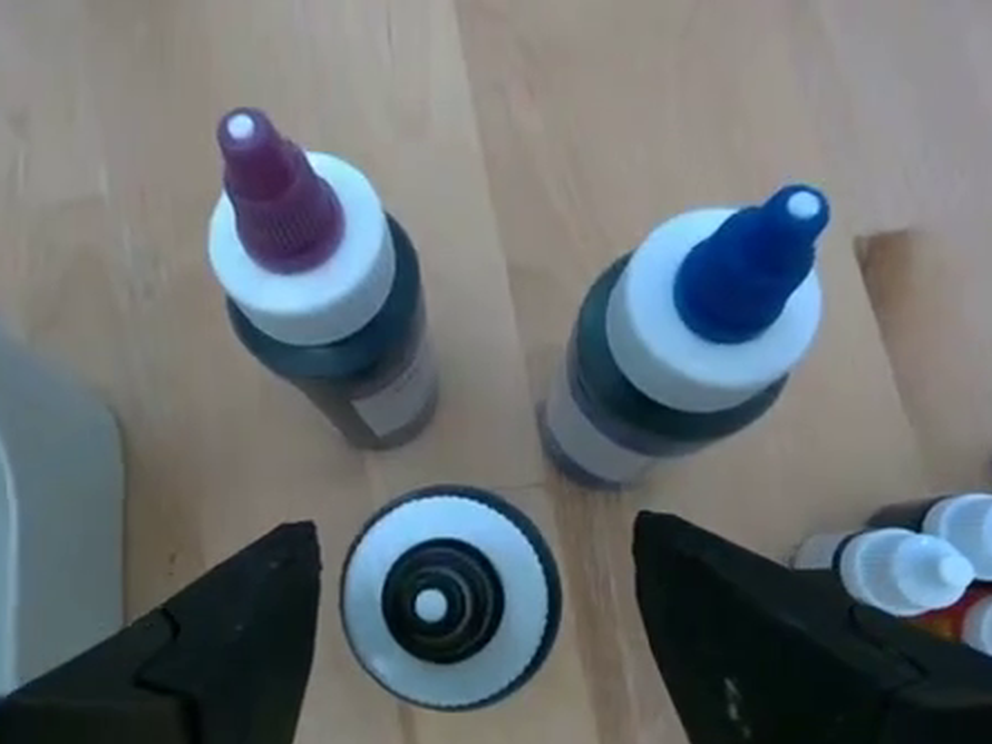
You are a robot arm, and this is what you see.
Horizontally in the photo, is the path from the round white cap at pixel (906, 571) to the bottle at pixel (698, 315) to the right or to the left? left
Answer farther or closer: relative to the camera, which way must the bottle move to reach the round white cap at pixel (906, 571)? farther
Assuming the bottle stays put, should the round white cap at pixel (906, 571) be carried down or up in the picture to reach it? up
